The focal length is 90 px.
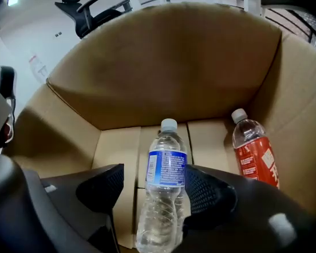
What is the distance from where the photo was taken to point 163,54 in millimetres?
79

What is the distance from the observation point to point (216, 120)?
0.568 ft

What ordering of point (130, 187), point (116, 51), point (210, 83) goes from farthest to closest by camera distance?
point (130, 187) → point (210, 83) → point (116, 51)

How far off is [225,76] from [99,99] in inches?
8.29

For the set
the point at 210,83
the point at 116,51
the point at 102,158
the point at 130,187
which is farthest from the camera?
the point at 102,158

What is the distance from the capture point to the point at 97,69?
87 mm

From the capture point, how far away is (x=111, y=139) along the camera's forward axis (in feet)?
0.705

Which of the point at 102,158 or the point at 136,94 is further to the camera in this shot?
the point at 102,158

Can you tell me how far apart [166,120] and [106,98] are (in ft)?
0.382

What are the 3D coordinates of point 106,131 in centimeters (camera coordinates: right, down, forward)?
(-15.5, 1.6, 23.3)

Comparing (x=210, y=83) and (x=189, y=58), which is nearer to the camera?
(x=189, y=58)

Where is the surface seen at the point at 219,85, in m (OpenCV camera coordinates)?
(0.094, -0.062, 0.107)

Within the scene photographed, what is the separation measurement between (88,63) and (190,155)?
22.5cm

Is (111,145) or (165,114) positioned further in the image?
(111,145)

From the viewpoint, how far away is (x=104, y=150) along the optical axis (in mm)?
204

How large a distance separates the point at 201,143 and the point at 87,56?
0.234 m

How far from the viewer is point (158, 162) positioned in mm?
110

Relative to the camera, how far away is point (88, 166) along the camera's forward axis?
0.185 metres

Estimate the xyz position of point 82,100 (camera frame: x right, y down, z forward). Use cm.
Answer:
(-15.1, -5.2, 13.3)

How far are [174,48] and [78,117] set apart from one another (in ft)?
0.828

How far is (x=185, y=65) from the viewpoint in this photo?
8.9 centimetres

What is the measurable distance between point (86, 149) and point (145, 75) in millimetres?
238

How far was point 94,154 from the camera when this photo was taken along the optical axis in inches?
8.17
